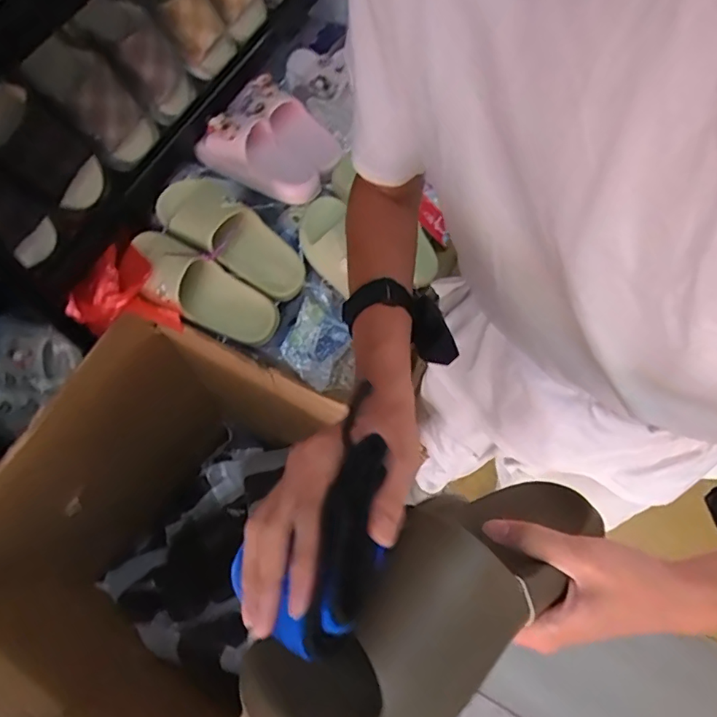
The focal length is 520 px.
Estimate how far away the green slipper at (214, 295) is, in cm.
75.7
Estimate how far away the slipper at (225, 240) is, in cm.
77.6
